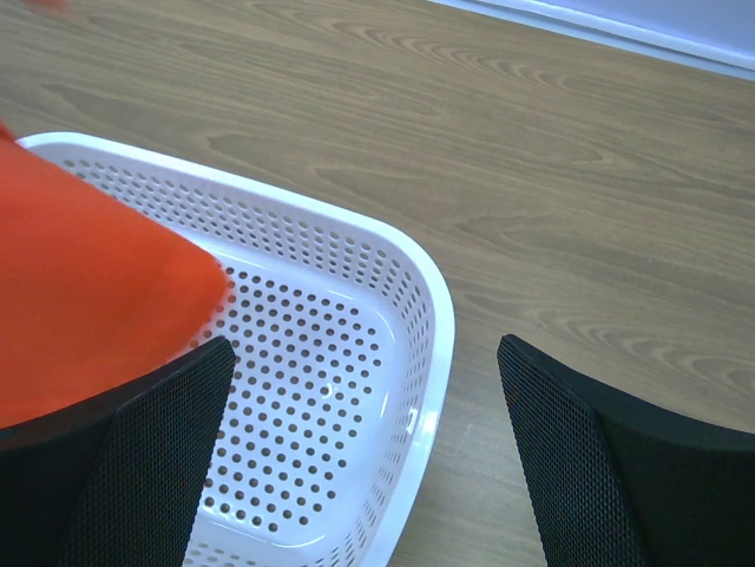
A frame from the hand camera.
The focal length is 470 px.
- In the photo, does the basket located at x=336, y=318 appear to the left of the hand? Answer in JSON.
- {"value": true}
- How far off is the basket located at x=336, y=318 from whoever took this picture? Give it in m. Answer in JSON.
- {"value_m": 0.361}
